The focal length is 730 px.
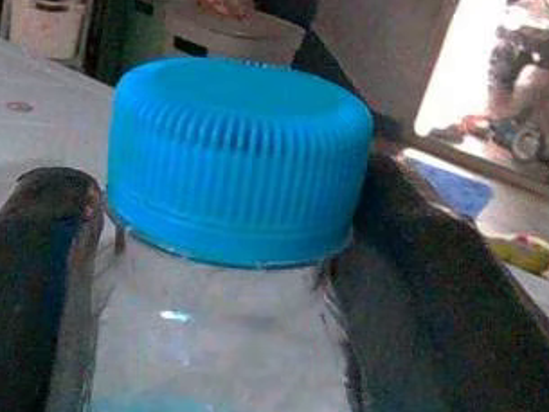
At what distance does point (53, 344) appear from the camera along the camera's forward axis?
0.204 ft

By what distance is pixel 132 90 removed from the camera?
7.6 centimetres

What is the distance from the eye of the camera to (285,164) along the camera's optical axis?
0.231 ft

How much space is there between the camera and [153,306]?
0.281ft

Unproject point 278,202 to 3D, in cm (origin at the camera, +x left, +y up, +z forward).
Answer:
(0.0, 0.0, 7.2)

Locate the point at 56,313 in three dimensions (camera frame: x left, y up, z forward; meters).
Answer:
(0.020, -0.010, 0.064)

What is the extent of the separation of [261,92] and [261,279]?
0.067 feet

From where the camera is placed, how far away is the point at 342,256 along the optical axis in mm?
88

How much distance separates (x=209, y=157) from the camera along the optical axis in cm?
7.0

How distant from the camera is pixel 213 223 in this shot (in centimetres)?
7.2

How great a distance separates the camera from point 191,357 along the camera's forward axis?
89 millimetres

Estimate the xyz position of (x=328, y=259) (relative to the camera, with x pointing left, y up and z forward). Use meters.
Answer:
(-0.006, -0.006, 0.084)

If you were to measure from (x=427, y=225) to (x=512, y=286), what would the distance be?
0.010 metres

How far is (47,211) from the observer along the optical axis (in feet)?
0.250
